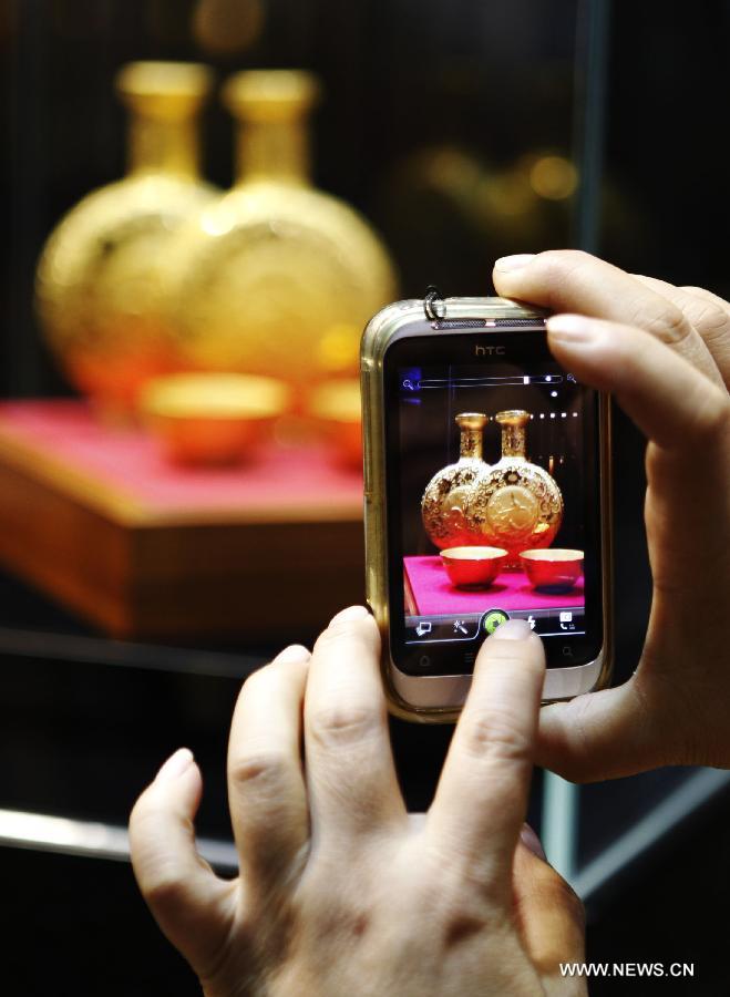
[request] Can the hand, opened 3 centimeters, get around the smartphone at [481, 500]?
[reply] No
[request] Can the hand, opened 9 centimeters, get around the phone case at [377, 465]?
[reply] Yes
